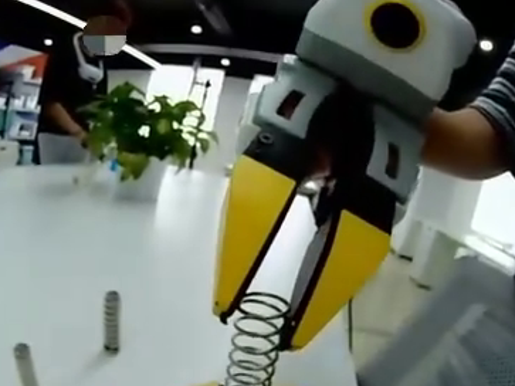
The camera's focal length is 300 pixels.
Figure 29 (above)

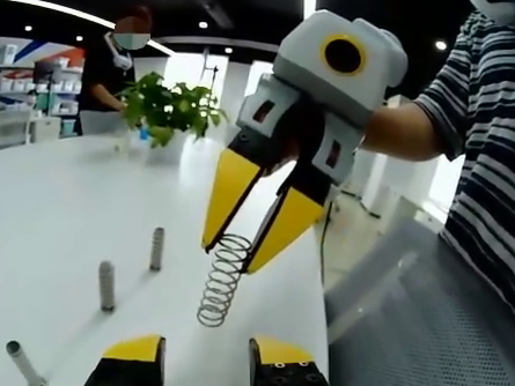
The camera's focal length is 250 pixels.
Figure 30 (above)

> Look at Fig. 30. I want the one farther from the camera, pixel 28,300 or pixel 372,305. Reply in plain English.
Depth comparison of pixel 28,300 and pixel 372,305: the farther is pixel 372,305.
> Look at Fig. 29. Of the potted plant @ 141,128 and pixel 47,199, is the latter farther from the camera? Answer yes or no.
No
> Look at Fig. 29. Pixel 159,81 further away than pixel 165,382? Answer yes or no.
Yes
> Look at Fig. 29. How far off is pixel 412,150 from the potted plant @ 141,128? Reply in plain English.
As the crow flies, the potted plant @ 141,128 to pixel 412,150 is 75 cm.
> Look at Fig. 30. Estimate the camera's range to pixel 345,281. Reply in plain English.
Pixel 345,281 lies at roughly 32 cm from the camera.
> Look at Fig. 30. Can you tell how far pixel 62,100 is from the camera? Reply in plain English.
From where the picture was taken, pixel 62,100 is about 326 cm away.
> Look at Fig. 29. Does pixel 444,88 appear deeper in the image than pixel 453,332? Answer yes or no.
No
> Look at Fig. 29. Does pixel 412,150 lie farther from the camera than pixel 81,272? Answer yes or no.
No
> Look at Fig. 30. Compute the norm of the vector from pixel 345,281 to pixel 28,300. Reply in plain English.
In the real scene, pixel 345,281 and pixel 28,300 are separated by 40 cm, point to point.
